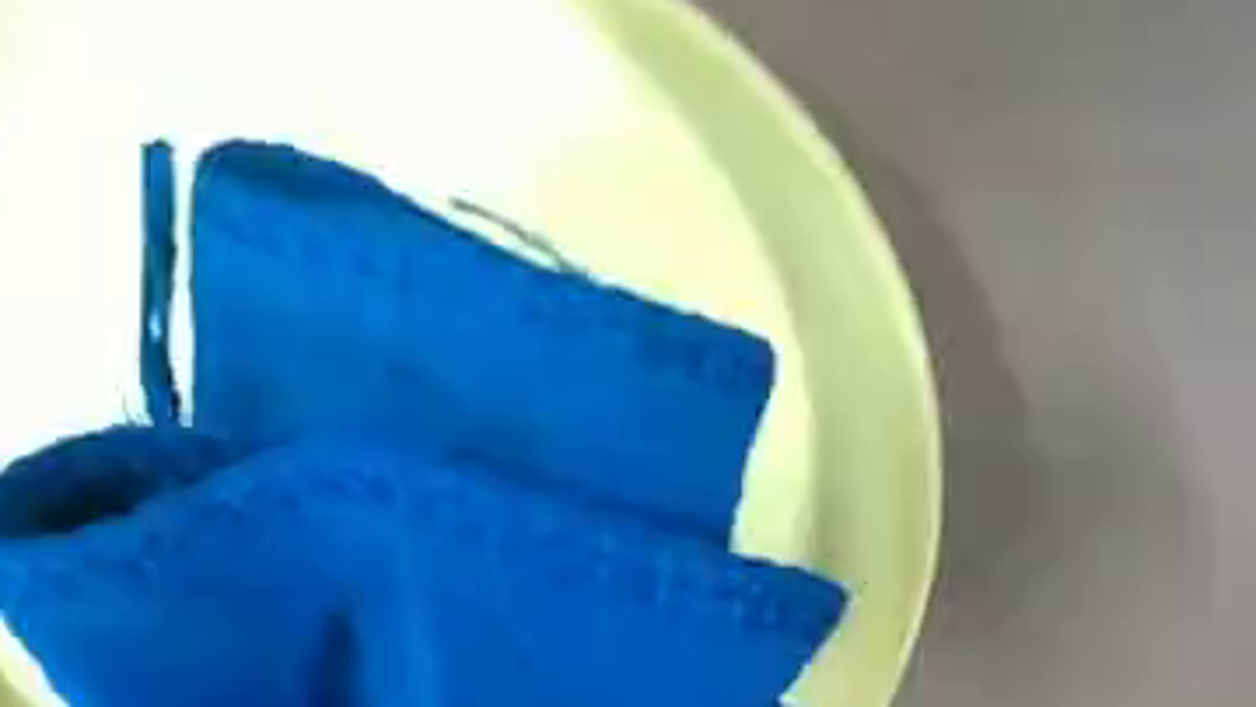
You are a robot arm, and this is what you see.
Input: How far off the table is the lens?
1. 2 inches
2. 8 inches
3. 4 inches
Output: 2.
